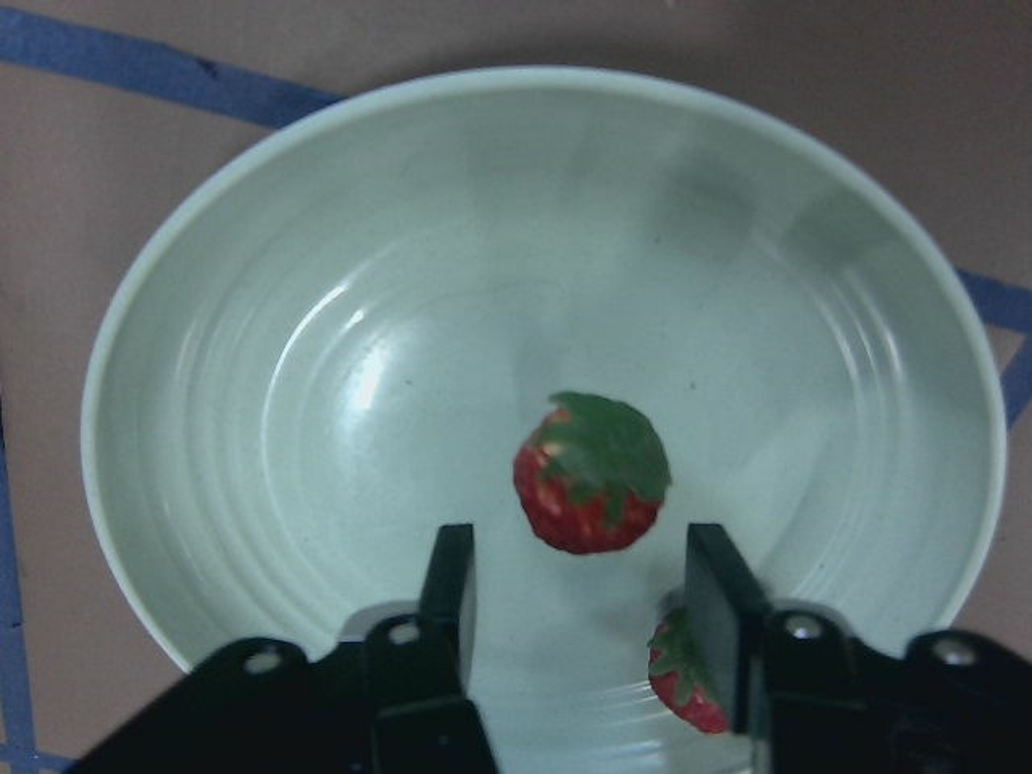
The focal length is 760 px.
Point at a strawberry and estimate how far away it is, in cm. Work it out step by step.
Position in the image: (592, 468)
Edges: (550, 543), (633, 410)
Size in pixels = sqrt((633 - 550)^2 + (543 - 410)^2) = 157 px
True size: about 3.5 cm
Distance from the camera = focal length * true size / size in pixels = 760 * 3.5 / 157 = 16.9 cm
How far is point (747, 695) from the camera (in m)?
0.12
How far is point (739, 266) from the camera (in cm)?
15.3
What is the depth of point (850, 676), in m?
0.10
